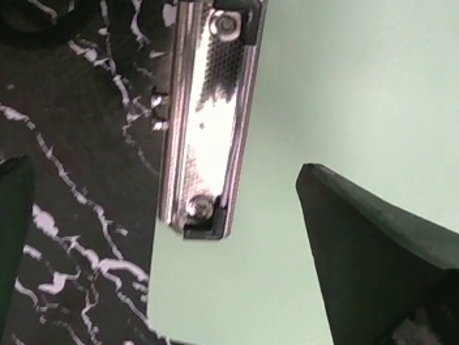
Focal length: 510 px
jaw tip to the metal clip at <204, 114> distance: 3.4 cm
